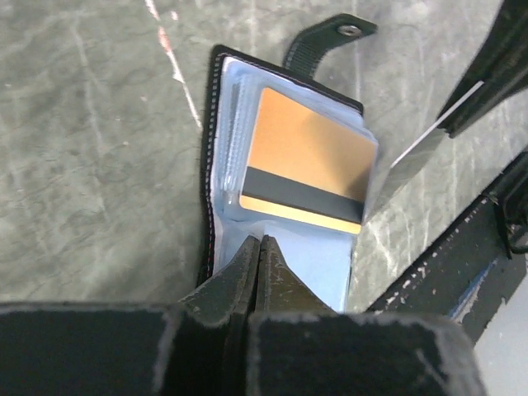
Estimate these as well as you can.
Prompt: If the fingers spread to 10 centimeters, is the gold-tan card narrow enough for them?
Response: Yes

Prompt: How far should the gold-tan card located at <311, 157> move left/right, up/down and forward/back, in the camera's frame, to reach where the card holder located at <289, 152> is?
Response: Left 1.1 centimeters, up 0.1 centimeters, back 0.8 centimeters

